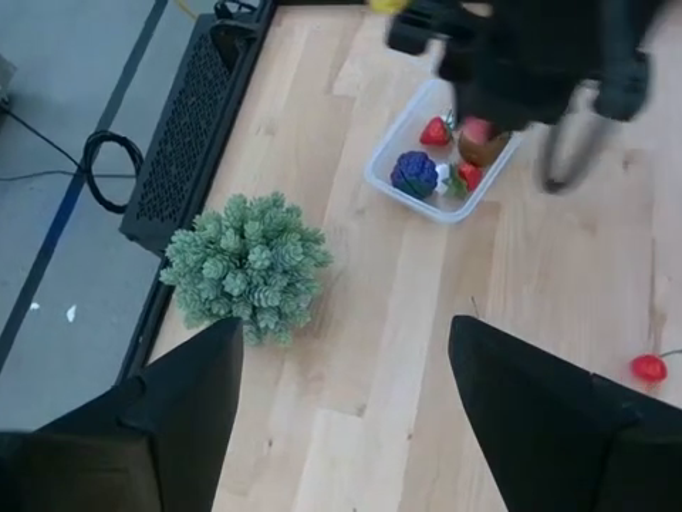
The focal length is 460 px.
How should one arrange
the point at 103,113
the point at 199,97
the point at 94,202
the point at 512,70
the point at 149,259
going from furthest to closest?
the point at 103,113
the point at 94,202
the point at 149,259
the point at 199,97
the point at 512,70

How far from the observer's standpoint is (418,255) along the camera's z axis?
1.646 feet

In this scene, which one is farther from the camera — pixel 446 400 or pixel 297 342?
pixel 297 342

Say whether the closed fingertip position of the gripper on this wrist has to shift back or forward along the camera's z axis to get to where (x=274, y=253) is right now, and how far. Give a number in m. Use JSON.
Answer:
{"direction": "forward", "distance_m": 0.284}

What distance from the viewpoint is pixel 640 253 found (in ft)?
1.515

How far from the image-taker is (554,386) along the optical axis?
0.237 ft

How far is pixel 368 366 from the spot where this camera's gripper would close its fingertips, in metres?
0.371

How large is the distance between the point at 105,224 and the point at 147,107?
0.528 m

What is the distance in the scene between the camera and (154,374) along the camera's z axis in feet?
0.238

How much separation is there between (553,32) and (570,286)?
0.293 metres

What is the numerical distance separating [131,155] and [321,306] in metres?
1.465

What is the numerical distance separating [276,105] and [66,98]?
6.015 ft

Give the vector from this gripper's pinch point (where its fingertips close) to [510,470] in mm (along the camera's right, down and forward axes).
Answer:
(28, 18, -27)

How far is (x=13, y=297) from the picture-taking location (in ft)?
5.363

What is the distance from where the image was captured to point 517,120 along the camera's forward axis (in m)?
0.297

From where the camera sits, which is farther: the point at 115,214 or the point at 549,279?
the point at 115,214

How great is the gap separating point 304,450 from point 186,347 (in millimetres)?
404

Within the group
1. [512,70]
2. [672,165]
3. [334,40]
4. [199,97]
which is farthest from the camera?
[199,97]

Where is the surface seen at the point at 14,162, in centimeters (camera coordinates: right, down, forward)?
(-139.6, -39.9, 185.9)

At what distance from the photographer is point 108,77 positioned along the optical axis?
195.6cm

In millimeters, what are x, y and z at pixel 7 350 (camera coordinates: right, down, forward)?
(-1202, 341, 1559)

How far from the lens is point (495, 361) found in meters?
0.086

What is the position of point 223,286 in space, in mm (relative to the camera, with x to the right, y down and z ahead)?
(-100, 26, 384)

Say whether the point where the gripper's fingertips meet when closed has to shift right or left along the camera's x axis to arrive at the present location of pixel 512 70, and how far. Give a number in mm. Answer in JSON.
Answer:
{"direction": "right", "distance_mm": 98}

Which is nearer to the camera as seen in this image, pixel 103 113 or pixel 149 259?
pixel 149 259

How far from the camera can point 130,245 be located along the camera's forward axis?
1614 millimetres

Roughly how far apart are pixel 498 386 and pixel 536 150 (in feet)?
1.623
